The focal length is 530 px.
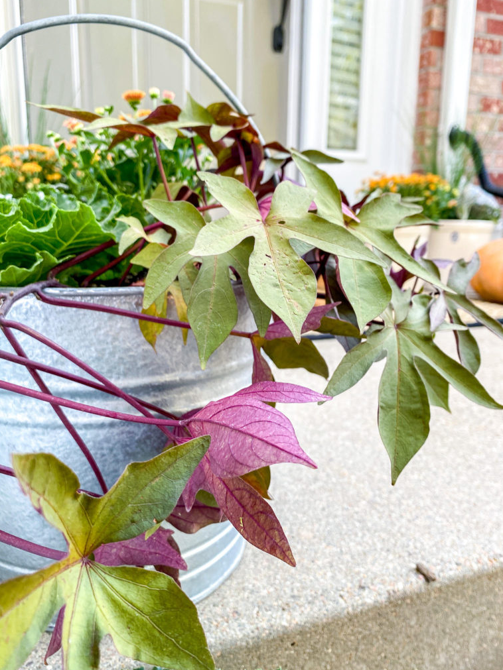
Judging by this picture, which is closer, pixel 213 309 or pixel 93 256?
pixel 213 309

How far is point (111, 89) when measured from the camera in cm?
197

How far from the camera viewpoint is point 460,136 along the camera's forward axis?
2.34 m

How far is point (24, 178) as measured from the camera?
1.18 metres

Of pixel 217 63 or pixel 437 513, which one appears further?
pixel 217 63

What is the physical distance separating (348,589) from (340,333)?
0.88 feet

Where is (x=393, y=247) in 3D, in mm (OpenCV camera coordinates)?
(104, -64, 389)

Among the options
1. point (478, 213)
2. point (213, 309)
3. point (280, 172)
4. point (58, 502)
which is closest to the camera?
point (58, 502)

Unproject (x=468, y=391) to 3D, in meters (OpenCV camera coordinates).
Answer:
(0.16, 0.04, 0.39)

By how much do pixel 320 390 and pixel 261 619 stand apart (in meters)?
0.64

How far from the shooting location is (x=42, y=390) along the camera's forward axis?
36 centimetres

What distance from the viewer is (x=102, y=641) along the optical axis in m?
0.45

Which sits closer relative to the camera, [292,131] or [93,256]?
[93,256]

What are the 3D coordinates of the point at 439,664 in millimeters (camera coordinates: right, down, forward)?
(177, 311, 501)

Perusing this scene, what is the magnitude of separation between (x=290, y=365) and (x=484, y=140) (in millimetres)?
2449

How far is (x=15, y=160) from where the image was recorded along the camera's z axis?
4.00ft

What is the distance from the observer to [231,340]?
46 cm

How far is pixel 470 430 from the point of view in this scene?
0.91 m

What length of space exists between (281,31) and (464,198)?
1102 mm

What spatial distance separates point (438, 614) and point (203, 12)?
7.70 feet

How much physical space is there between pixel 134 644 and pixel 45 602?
43 mm

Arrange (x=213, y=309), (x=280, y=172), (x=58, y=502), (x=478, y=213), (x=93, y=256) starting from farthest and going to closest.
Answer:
(x=478, y=213)
(x=280, y=172)
(x=93, y=256)
(x=213, y=309)
(x=58, y=502)

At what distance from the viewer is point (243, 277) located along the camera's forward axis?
352 millimetres
